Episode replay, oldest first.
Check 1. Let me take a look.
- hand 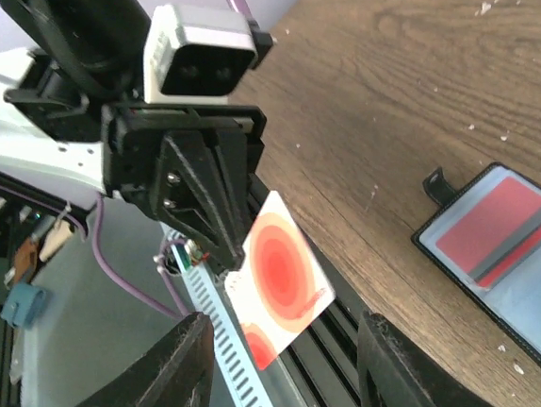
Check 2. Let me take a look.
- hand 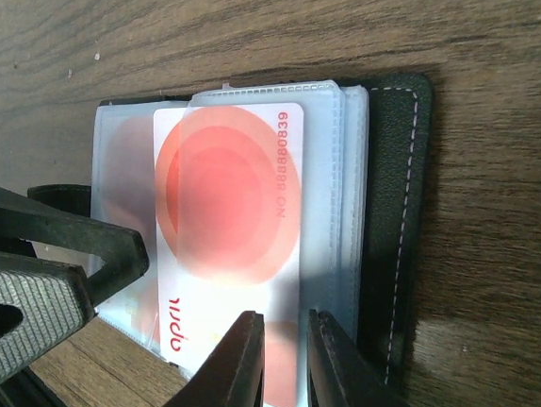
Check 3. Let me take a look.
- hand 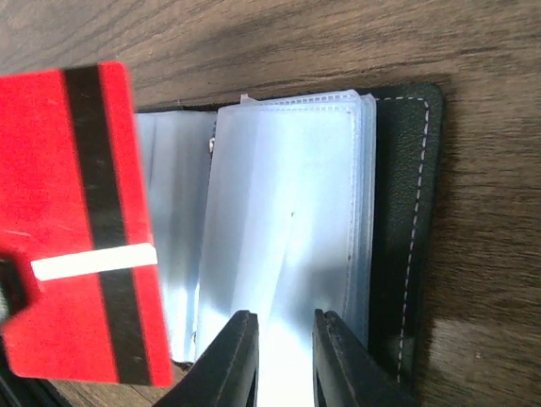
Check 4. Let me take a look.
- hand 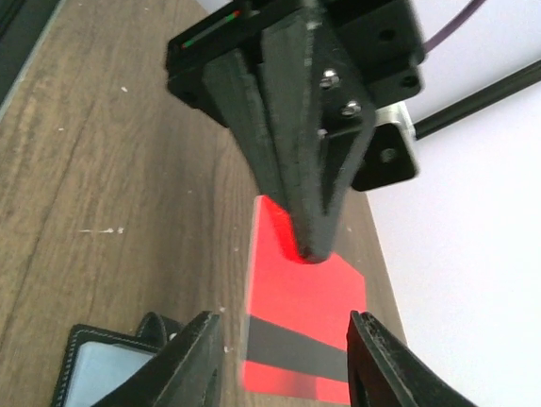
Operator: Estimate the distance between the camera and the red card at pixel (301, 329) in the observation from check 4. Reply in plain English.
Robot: That's 4.5 in.
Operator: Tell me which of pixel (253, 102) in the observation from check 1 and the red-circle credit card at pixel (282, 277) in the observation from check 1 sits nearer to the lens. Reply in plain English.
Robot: The red-circle credit card at pixel (282, 277) in the observation from check 1.
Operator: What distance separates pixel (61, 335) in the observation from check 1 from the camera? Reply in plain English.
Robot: It's about 25.2 in away.
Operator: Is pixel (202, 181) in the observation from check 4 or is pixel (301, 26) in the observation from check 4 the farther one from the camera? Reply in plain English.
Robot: Pixel (202, 181) in the observation from check 4, it's more distant.
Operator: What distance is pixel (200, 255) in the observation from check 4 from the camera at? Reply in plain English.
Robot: Pixel (200, 255) in the observation from check 4 sits about 12.7 in away.
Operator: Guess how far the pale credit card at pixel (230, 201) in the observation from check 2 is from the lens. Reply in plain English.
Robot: The depth is 4.1 in.
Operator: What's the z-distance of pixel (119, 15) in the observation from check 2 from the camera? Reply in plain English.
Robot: About 6.7 in.
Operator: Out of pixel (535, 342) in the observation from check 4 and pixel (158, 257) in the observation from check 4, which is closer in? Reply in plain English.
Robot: The nearer one is pixel (158, 257) in the observation from check 4.
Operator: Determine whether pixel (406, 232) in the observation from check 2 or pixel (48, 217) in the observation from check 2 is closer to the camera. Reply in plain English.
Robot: That would be pixel (406, 232) in the observation from check 2.
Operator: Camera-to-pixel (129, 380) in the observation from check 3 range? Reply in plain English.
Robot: I'd estimate 4.0 in.
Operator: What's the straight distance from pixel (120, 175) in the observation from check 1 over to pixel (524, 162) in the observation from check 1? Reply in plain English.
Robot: The distance is about 12.9 in.
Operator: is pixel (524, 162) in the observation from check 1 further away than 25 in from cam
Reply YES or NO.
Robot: NO
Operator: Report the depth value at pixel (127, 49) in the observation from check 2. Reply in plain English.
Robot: The depth is 6.6 in.
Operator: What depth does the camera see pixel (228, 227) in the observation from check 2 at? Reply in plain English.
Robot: Depth: 4.1 in.
